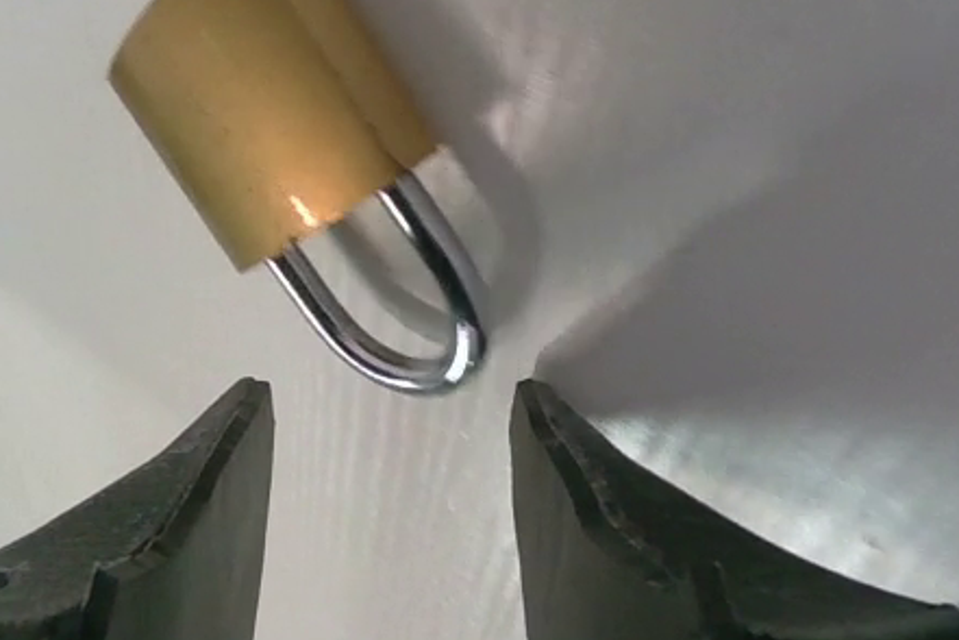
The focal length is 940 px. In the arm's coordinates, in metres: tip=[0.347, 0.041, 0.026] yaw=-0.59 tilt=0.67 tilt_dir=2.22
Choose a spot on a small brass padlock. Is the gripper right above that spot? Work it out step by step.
Small brass padlock: pixel (251, 77)
Spot straight below the gripper: (426, 364)
Offset right in the image ≈ -0.023 m
Offset up in the image ≈ 0.048 m
Image right, in the arm's axes = (cos(yaw), sin(yaw)) = (cos(-0.59), sin(-0.59)) = (0.831, -0.556)
Image up, in the arm's axes = (-sin(yaw), cos(yaw)) = (0.556, 0.831)
Move = offset right × image right + offset up × image up = -0.023 × (0.831, -0.556) + 0.048 × (0.556, 0.831) = (0.008, 0.053) m
Goal = tip + move = (0.347, 0.041) + (0.008, 0.053) = (0.355, 0.094) m
Length of the move = √(0.008² + 0.053²) = 0.054 m
Lined up (within 0.02 m)? 0.054 ≥ 0.02, so no
